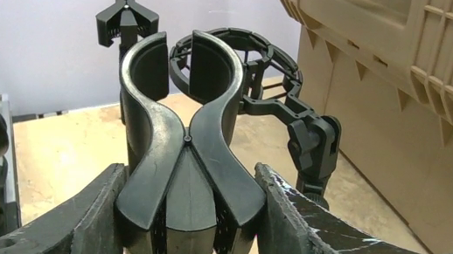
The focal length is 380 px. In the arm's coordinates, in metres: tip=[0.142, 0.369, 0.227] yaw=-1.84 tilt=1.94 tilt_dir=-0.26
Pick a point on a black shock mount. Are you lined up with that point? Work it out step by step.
Black shock mount: pixel (237, 78)
Going straight down, the gripper lands at: (190, 194)
Offset right in the picture ~ 0.017 m
Offset up in the picture ~ 0.017 m
Picture right, in the arm's axes = (cos(yaw), sin(yaw)) = (cos(-1.84), sin(-1.84)) = (-0.266, -0.964)
Picture up, in the arm's axes = (-sin(yaw), cos(yaw)) = (0.964, -0.266)
Move = offset right * picture right + offset up * picture up = 0.017 * (-0.266, -0.964) + 0.017 * (0.964, -0.266) = (0.012, -0.021) m
Target = tip + move = (0.142, 0.369) + (0.012, -0.021) = (0.154, 0.348) m
Distance to move = sqrt(0.012**2 + (-0.021)**2) = 0.024 m
Lined up (within 0.02 m)? 0.024 >= 0.02, so no
